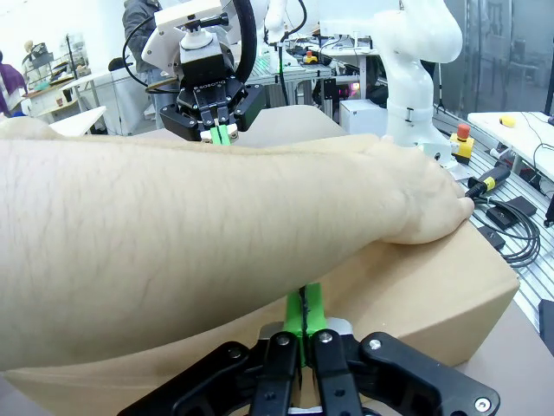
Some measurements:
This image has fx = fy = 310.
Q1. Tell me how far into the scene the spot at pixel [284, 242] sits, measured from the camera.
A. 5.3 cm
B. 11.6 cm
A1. B. 11.6 cm

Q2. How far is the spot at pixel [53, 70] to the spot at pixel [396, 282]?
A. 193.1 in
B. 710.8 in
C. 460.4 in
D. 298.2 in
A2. A. 193.1 in

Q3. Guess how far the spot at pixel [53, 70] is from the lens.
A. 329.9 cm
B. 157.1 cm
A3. A. 329.9 cm

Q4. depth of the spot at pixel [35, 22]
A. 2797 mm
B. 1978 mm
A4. A. 2797 mm

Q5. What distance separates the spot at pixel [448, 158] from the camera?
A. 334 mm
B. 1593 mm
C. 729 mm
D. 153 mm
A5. C. 729 mm

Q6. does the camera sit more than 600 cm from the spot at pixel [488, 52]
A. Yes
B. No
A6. B. No

